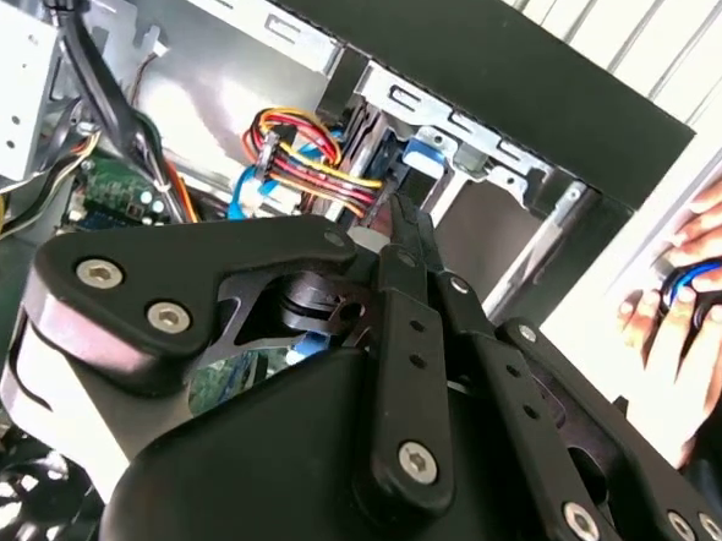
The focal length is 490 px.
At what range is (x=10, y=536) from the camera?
33.3 centimetres

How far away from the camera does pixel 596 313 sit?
42.9 cm

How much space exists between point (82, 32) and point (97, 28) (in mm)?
73

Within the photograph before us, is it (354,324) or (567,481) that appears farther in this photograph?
(354,324)

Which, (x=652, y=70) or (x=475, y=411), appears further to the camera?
(x=652, y=70)

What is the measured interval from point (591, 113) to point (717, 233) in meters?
0.272

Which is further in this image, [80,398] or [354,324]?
[354,324]

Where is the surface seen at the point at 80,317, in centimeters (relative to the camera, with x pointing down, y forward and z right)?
(0.7, 6.8, -3.9)

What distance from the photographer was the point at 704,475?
509 millimetres

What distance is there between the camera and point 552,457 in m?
0.077

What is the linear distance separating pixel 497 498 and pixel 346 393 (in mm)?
29

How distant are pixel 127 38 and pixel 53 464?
1.050ft

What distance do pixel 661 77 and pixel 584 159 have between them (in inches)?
8.83

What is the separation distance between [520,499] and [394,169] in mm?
149

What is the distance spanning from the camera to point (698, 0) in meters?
0.310

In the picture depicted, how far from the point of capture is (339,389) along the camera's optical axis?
0.270 feet

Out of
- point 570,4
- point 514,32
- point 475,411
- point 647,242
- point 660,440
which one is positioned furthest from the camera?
point 660,440

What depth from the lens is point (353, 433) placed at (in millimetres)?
75

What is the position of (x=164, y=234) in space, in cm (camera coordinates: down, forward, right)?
(-0.7, 8.9, -3.6)

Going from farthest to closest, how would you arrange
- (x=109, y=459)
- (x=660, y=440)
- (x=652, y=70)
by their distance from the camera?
(x=660, y=440) → (x=652, y=70) → (x=109, y=459)

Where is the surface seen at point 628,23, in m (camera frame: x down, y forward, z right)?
(-0.166, 0.317, 0.180)

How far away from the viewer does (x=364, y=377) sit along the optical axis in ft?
0.286

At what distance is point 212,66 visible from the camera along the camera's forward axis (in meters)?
0.319
